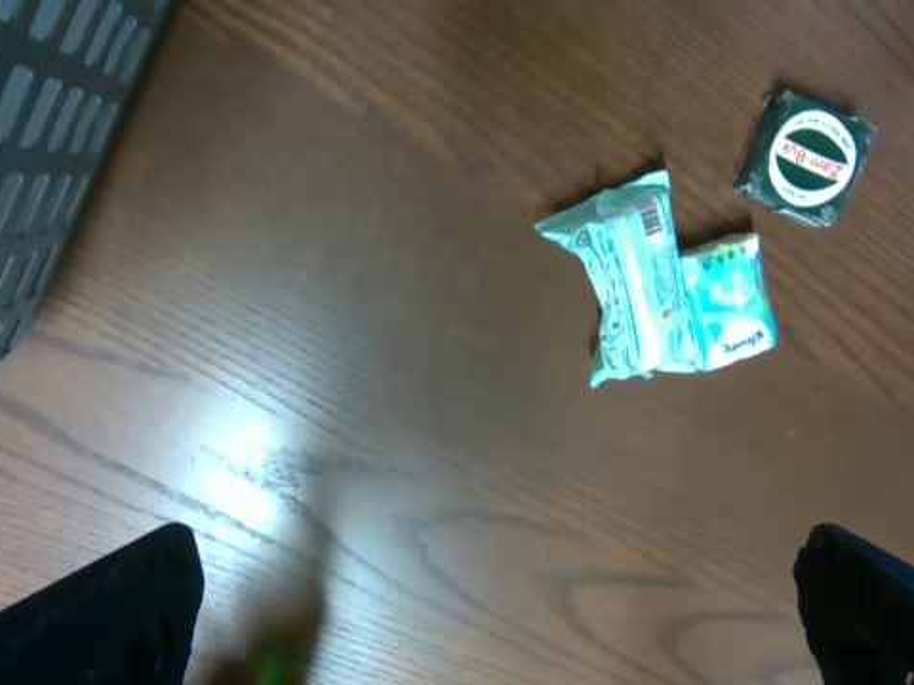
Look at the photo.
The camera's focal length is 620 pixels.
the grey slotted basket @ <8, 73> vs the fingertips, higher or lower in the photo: higher
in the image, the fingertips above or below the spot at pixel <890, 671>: above
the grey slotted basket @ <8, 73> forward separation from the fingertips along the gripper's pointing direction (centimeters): 14.7
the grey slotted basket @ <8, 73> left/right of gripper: left
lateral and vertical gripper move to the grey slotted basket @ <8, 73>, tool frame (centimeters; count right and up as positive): (-15.8, 6.4)
